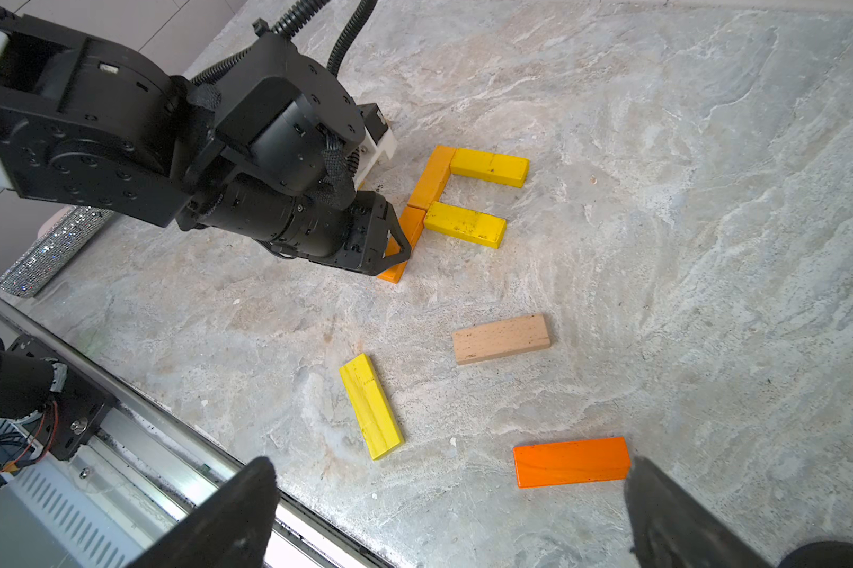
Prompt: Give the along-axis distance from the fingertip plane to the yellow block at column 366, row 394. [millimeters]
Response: 191 mm

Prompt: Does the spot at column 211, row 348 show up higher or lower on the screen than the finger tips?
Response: higher

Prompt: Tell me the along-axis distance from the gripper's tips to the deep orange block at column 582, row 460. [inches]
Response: 5.2 in

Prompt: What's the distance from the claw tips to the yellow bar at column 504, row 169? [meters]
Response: 0.362 m

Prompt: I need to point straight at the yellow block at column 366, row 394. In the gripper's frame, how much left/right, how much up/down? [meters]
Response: left 0.077 m; down 0.163 m

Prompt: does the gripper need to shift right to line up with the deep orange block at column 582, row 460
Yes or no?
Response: yes

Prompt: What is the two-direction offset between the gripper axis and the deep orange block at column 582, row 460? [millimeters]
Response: right 110 mm; down 169 mm

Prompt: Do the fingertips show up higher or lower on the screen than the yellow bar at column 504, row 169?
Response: lower

